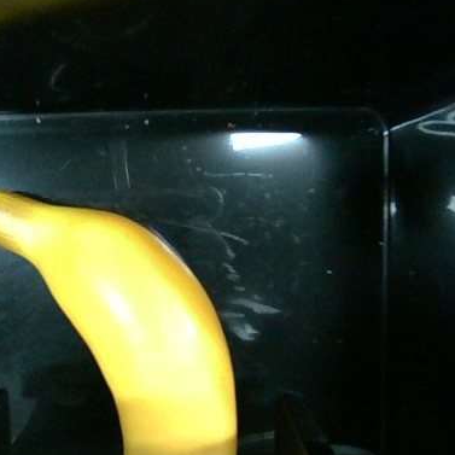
**Gripper needs to face the yellow banana @ (145, 318). What's the shift across and up/down, in cm? Number only. Positive means right and down.**
0.3, -4.5

